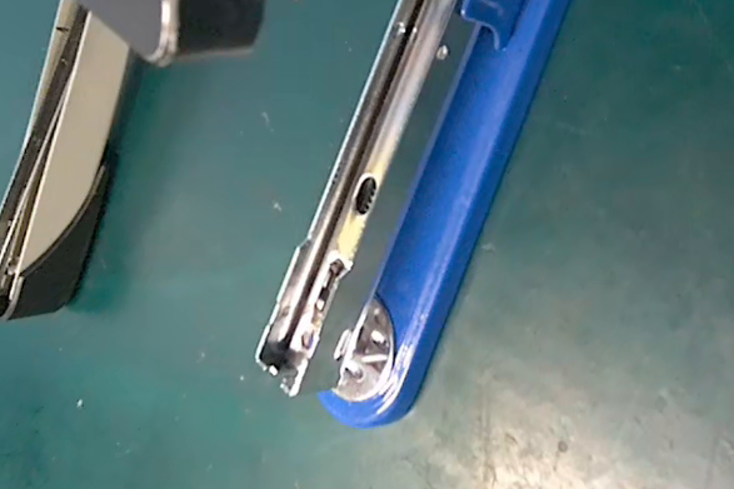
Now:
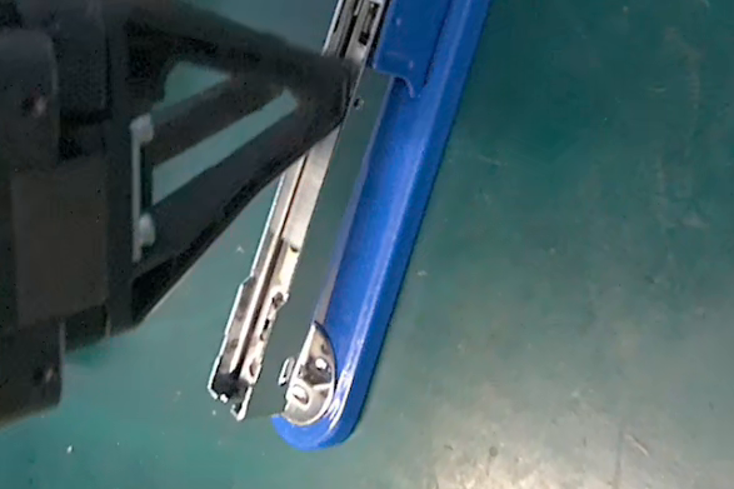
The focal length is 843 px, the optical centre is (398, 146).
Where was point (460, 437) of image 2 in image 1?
[524, 427]
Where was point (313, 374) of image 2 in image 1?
[367, 347]
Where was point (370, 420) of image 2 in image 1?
[426, 401]
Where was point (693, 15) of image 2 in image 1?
out of view
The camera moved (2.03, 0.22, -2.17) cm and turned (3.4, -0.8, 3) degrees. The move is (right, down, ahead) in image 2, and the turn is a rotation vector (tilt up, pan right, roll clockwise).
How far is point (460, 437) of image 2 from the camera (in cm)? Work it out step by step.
Match in image 1: (524, 427)
Lens distortion: small, but non-square pixels can throw off triangulation
Depth by eye ≈ 21.7 cm
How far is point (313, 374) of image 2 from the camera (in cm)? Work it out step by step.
Match in image 1: (367, 347)
Lens distortion: small, but non-square pixels can throw off triangulation
Depth by eye ≈ 23.9 cm
